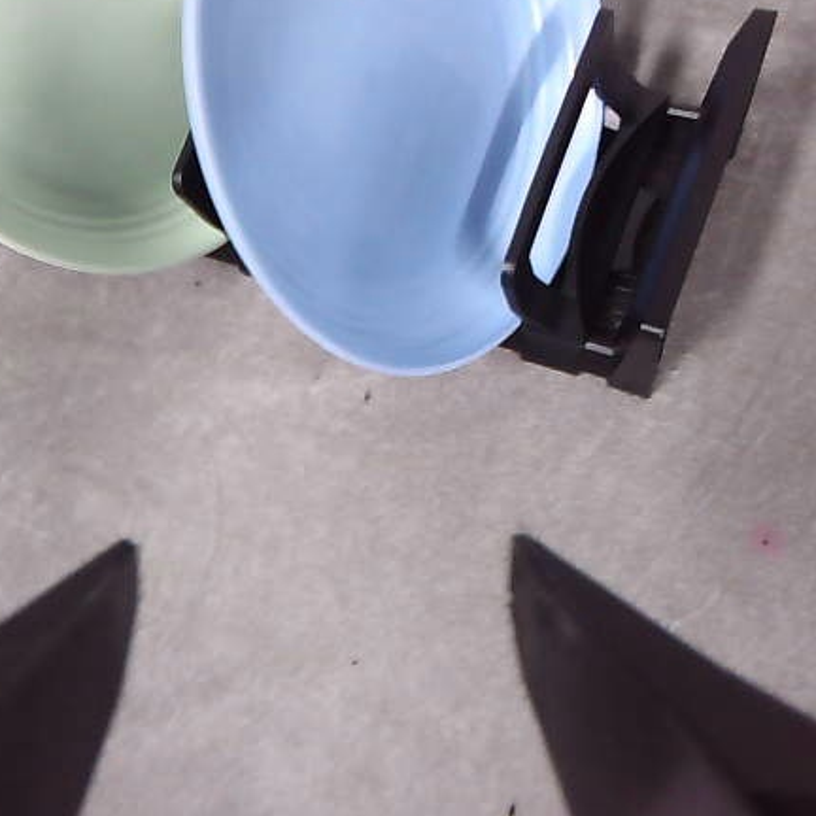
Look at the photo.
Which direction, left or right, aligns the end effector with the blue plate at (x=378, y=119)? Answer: right
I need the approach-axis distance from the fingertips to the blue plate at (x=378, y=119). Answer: 20cm
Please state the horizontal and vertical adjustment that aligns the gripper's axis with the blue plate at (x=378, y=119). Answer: right by 2cm and up by 4cm
